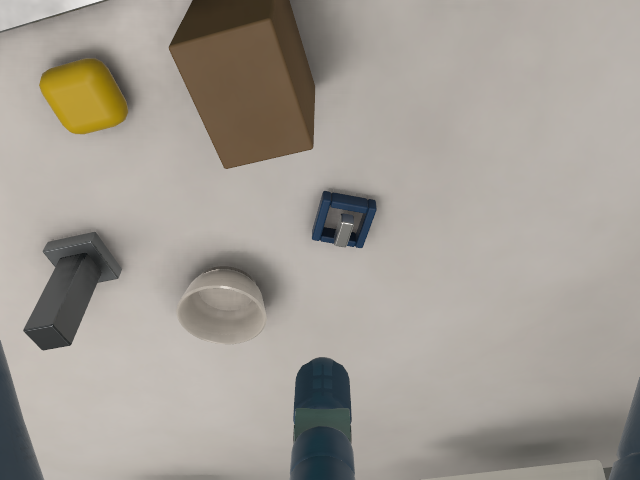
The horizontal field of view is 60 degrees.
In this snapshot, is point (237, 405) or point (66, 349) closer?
point (66, 349)

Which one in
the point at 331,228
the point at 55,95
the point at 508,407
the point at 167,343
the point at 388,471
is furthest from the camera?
the point at 388,471

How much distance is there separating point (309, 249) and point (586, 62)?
0.288 metres

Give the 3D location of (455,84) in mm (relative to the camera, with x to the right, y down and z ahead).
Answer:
(106, -121, 437)

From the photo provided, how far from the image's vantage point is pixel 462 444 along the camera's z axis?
80.6 cm

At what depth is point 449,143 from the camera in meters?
0.472

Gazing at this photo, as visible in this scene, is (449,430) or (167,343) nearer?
(167,343)

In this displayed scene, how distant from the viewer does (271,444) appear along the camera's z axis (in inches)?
31.91

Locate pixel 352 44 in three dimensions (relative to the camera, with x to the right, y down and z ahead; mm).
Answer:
(24, -145, 416)

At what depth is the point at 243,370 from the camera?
69.0 centimetres

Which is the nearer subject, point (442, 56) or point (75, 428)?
point (442, 56)

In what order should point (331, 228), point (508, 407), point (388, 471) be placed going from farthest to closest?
point (388, 471), point (508, 407), point (331, 228)

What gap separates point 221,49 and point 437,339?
43.7 cm

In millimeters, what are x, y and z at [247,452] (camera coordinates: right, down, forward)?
(-107, 314, 827)

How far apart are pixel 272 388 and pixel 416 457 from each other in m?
0.271

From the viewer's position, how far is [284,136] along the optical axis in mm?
365

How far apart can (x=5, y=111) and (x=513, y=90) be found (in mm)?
408

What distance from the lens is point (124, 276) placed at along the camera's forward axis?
1.909 ft

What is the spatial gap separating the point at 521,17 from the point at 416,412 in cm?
52.4

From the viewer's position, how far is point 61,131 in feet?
1.533

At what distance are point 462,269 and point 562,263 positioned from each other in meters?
0.100

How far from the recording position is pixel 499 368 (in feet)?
2.242

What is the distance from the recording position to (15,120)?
46.1 cm
